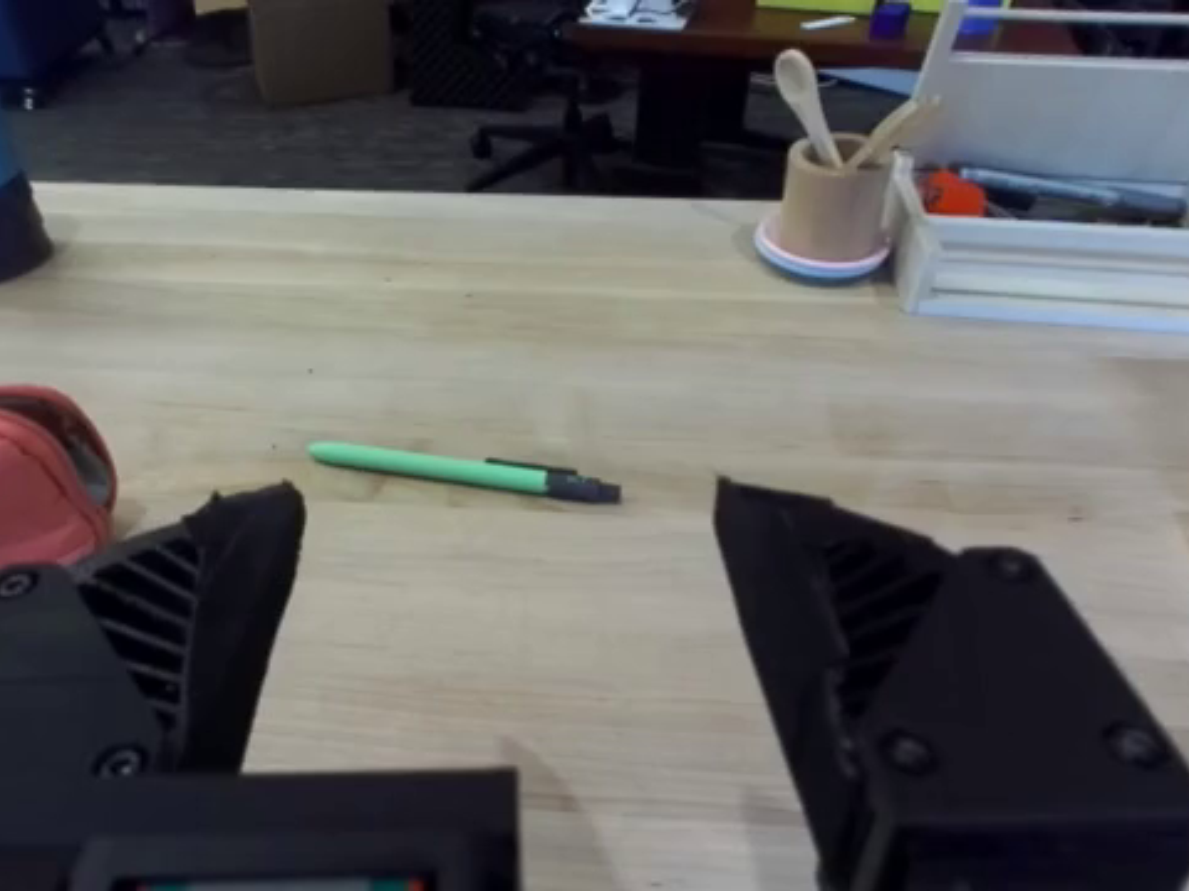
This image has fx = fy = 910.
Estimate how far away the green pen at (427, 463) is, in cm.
42.0
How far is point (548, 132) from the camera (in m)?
2.63
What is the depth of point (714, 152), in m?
2.63
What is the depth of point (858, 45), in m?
1.21
